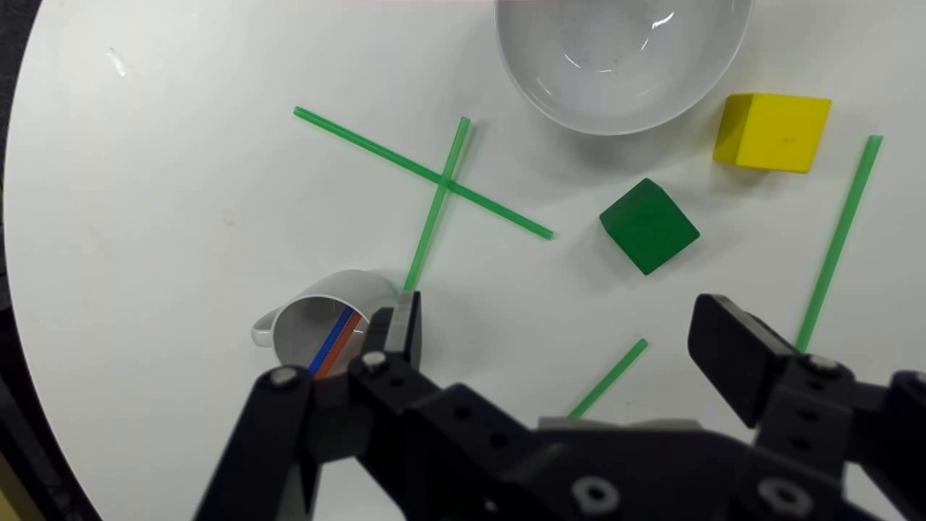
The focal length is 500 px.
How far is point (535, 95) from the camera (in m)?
0.339
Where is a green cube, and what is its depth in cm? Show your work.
Pixel: (650, 226)
Edge pixels: (622, 196), (672, 256)
Apparent size = √((672 - 622)² + (256 - 196)²) = 78 px
True size ≈ 6.2 cm
Distance from the camera = focal length · true size / apparent size = 500 · 6.2 / 78 = 39.7 cm
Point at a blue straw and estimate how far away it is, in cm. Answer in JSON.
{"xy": [332, 339], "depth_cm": 42.9}
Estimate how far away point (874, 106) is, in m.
0.367
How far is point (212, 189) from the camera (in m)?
0.474
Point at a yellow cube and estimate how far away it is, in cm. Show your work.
Pixel: (785, 134)
Edge pixels: (767, 171), (775, 94)
Apparent size = √((775 - 767)² + (171 - 94)²) = 77 px
True size ≈ 5.1 cm
Distance from the camera = focal length · true size / apparent size = 500 · 5.1 / 77 = 33.1 cm
